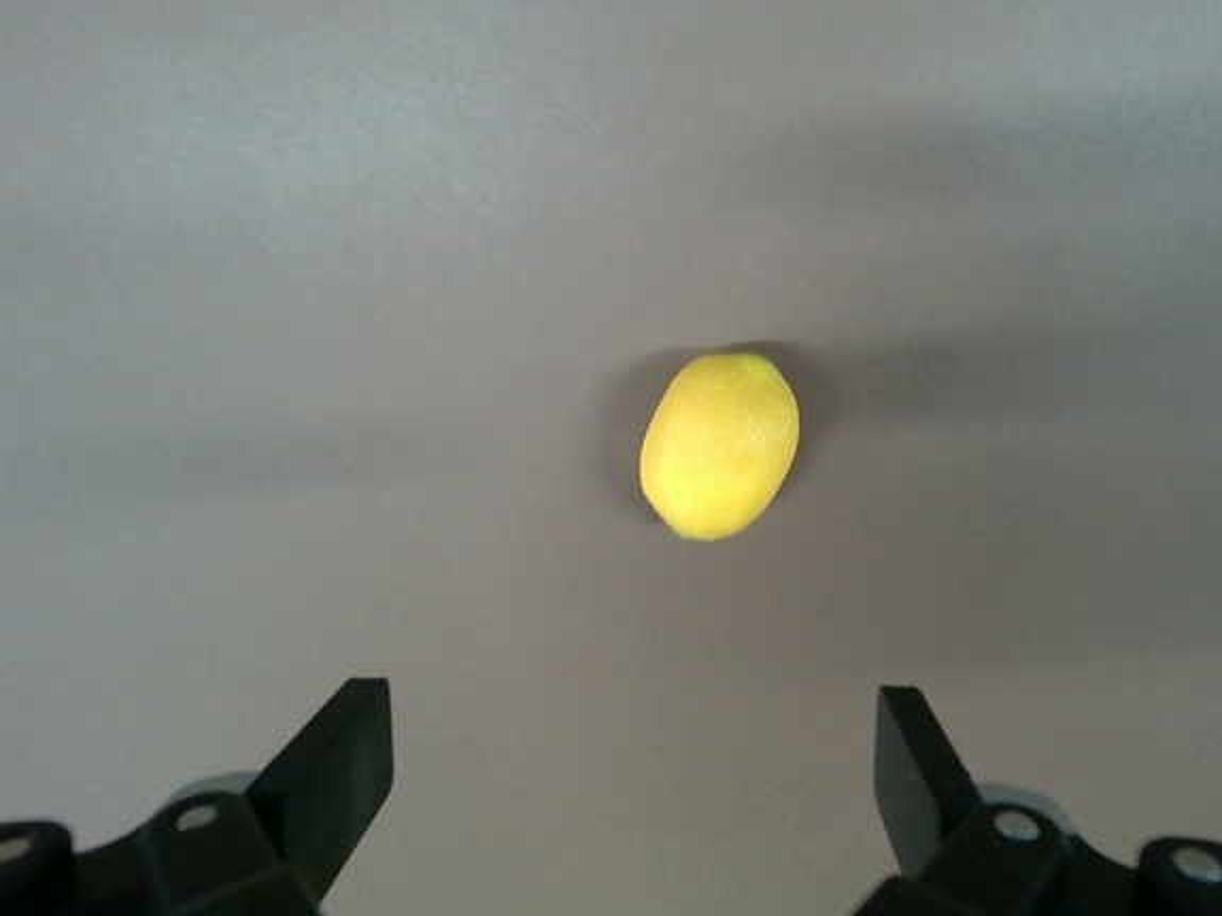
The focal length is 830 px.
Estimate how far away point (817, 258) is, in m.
0.36
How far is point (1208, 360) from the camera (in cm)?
37.6
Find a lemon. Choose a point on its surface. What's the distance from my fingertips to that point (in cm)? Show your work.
Where the fingertips would meet: pixel (635, 726), depth ~ 16.4 cm
Lemon: pixel (719, 443), depth ~ 32.6 cm
Forward = object depth - fingertip depth = 32.6 - 16.4 = 16.2 cm
Right of the fingertips ~ 2.3 cm
Down from the fingertips ~ -5.1 cm
Distance = sqrt(forward**2 + right**2 + down**2) = sqrt(16.2**2 + 2.3**2 + (-5.1)**2) = 17.1 cm
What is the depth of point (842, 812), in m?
0.45
